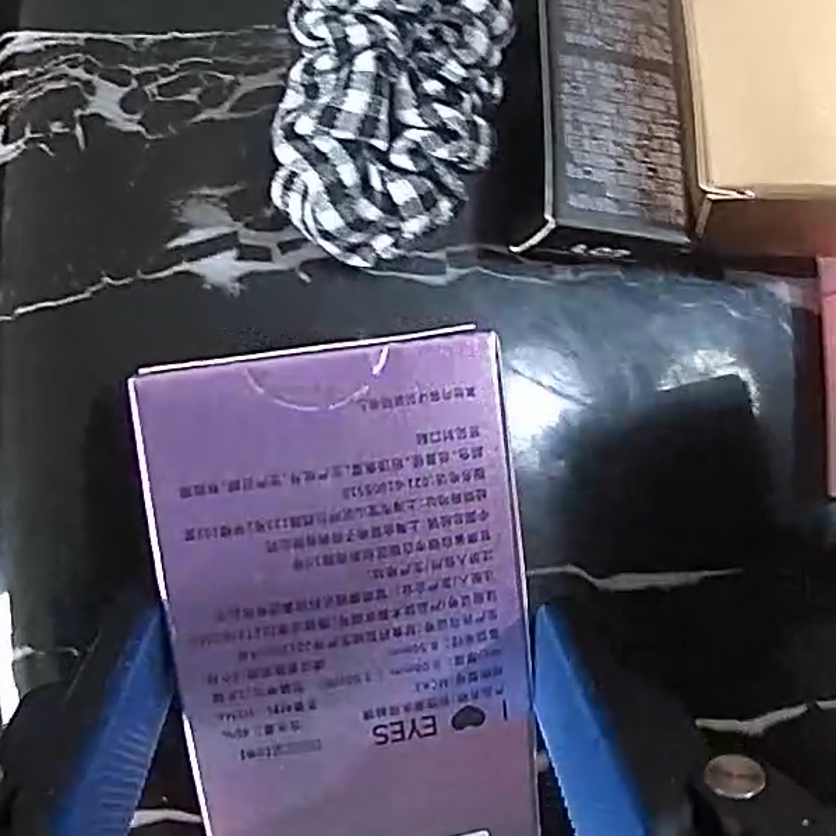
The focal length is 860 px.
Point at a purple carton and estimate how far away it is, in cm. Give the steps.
Location: (327, 498)
Opposite edges: (174, 660), (524, 615)
Size in the image = sqrt((524 - 174)^2 + (660 - 615)^2) = 353 px
Actual size: about 4.8 cm
Depth = focal length * actual size / size in the image = 860 * 4.8 / 353 = 11.7 cm
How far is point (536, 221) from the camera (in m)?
0.13
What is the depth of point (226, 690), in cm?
10.8
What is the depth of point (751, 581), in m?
0.15
